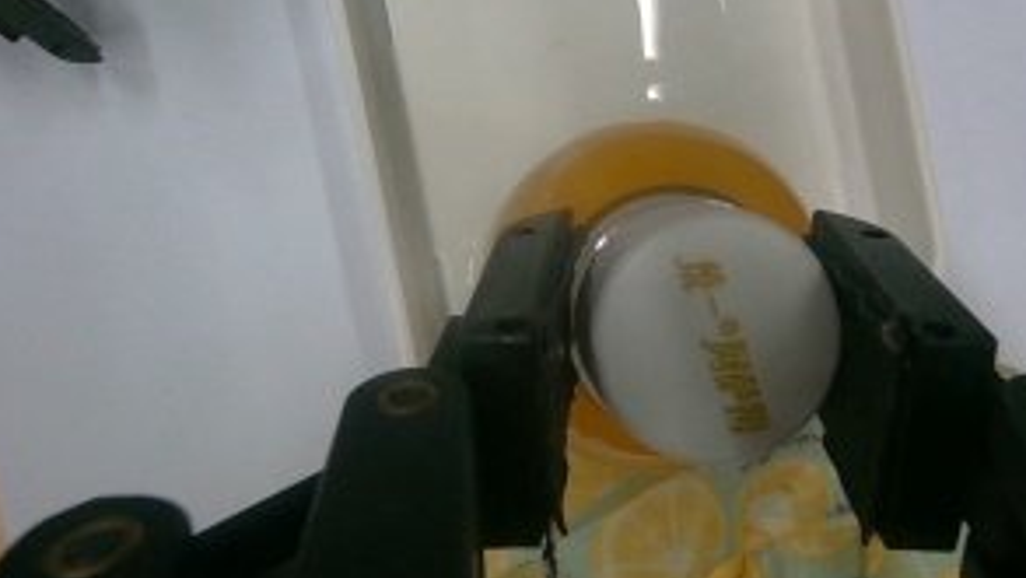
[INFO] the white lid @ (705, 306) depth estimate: 8.9 centimetres.
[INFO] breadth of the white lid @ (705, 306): 3.1 centimetres.
